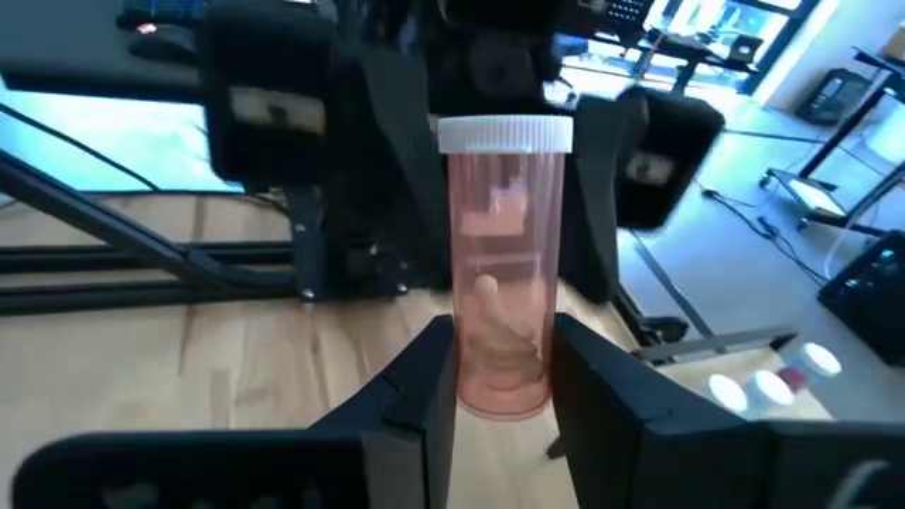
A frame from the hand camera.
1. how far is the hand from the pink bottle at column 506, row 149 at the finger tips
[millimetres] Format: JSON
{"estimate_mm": 46}
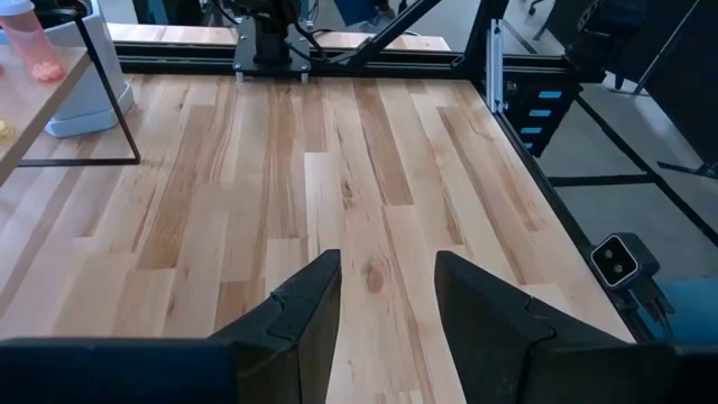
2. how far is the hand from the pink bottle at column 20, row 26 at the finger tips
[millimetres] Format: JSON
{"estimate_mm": 356}
